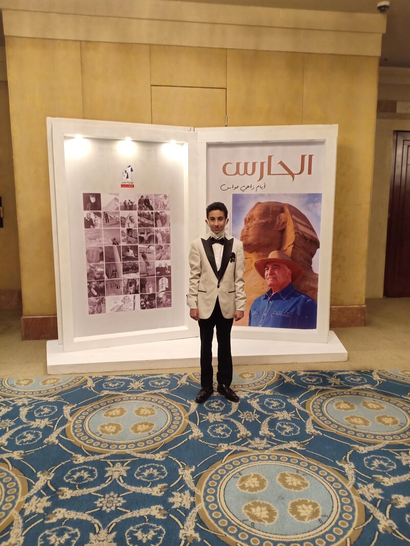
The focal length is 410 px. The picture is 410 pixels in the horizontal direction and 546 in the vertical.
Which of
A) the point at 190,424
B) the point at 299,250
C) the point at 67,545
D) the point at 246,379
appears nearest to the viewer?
the point at 67,545

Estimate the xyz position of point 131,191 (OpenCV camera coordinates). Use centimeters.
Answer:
(-79, -88, 447)

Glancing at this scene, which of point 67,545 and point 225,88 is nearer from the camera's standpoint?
point 67,545

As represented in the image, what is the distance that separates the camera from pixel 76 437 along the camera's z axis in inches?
115

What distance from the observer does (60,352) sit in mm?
4297

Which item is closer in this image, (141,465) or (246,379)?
(141,465)

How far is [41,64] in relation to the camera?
4664mm

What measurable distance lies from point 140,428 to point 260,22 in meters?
4.64

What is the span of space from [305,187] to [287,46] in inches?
73.3

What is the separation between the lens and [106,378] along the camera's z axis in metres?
3.94

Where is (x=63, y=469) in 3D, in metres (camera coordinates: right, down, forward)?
(-0.88, 1.22, 2.58)

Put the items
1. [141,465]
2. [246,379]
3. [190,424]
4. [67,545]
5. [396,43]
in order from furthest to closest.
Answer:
[396,43] → [246,379] → [190,424] → [141,465] → [67,545]

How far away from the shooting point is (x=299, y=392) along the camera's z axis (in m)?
3.64

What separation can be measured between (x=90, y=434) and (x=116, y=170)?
266 cm

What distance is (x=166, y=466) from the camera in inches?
102

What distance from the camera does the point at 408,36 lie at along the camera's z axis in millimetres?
5488

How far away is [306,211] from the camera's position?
15.0 feet

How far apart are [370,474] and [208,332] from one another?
153cm

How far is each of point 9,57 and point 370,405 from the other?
5103 mm

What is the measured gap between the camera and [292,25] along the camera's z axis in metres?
4.95

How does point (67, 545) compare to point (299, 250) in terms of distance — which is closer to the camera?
point (67, 545)

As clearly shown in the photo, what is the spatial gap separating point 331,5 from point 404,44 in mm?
1606

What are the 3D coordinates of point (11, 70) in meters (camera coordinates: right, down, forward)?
(-2.16, -2.26, 4.62)
